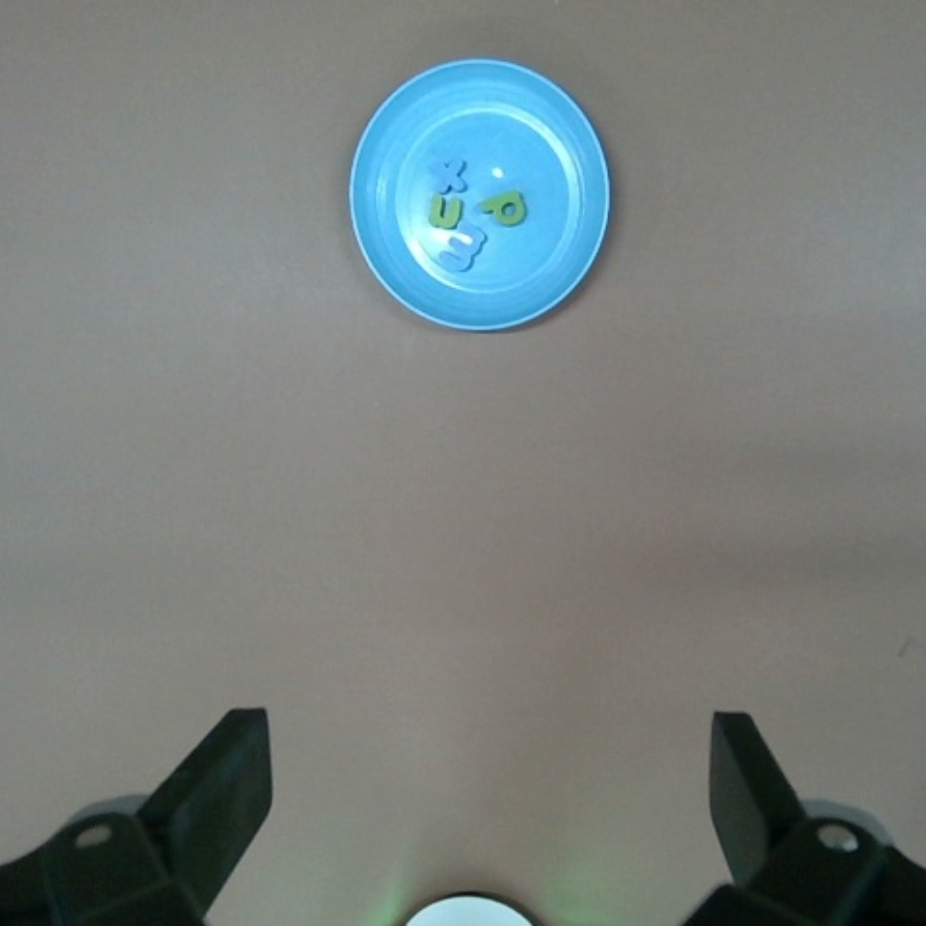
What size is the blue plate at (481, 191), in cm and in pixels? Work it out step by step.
Physical size ≈ 19.9 cm
Edge pixels: (480, 60), (480, 328)
Size in pixels = 328 − 60 = 268 px
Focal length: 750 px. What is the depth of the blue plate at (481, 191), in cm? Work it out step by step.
Depth = focal length × physical size / size in pixels = 750 × 19.9 / 268 = 55.7 cm
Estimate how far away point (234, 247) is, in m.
0.604
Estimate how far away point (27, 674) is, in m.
0.675
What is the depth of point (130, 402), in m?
0.629
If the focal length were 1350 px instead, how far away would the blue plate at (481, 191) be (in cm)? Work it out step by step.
Depth = focal length × physical size / size in pixels = 1350 × 19.9 / 268 = 100.2 cm
